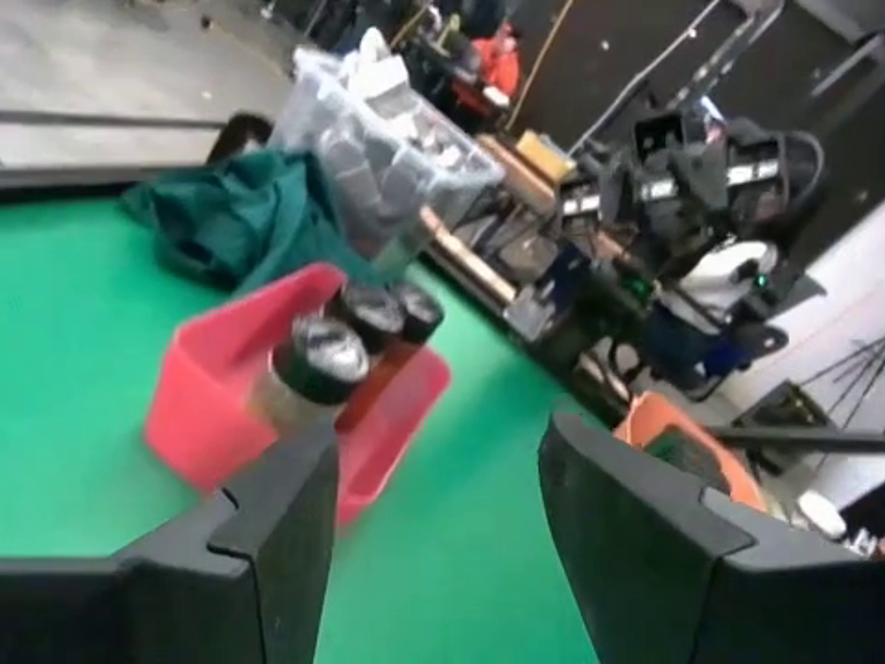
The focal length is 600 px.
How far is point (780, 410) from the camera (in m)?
4.514
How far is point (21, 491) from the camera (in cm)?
26.0
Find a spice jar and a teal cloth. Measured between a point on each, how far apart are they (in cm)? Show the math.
Spice jar: pixel (316, 371), depth ~ 26.8 cm
Teal cloth: pixel (238, 213), depth ~ 44.1 cm
Gap in the image plane ~ 13.2 cm
Depth gap = 44.1 - 26.8 = 17.3 cm
Straight-line distance = sqrt(gap in the image plane**2 + depth gap**2) = sqrt(13.2**2 + 17.3**2) = 21.8 cm
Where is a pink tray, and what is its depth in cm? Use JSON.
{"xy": [205, 436], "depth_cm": 29.4}
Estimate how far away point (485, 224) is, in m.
3.229
